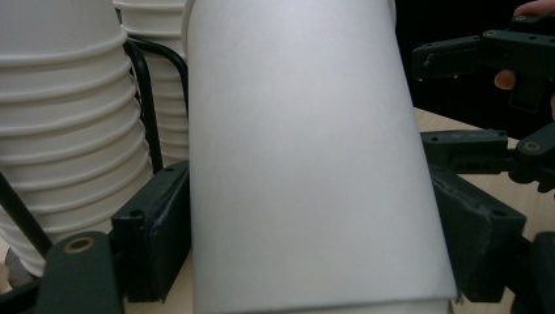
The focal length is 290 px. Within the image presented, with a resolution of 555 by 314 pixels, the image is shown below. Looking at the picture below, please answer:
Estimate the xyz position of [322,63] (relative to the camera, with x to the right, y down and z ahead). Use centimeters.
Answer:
(1.1, -2.2, 6.7)

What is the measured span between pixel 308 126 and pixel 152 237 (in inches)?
1.74

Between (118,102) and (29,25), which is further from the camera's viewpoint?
(118,102)

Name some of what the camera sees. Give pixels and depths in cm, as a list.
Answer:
- cup (308,157): 6.1 cm

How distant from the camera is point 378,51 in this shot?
0.242 feet

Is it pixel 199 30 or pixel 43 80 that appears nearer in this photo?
pixel 199 30

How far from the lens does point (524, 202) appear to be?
0.263 m

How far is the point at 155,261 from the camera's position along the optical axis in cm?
6.7

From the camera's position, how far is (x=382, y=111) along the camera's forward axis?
0.222 feet

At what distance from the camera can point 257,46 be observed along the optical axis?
6.9 centimetres

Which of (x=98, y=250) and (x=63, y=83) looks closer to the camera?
(x=98, y=250)

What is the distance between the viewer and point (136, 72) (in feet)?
0.507

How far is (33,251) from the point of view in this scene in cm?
15.4

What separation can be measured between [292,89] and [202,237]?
0.137 ft

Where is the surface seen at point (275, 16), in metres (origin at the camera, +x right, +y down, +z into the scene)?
(-0.001, -0.035, 0.070)

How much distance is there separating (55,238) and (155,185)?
10.8 centimetres

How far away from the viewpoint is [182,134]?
20.5 cm

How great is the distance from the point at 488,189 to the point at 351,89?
0.284 m
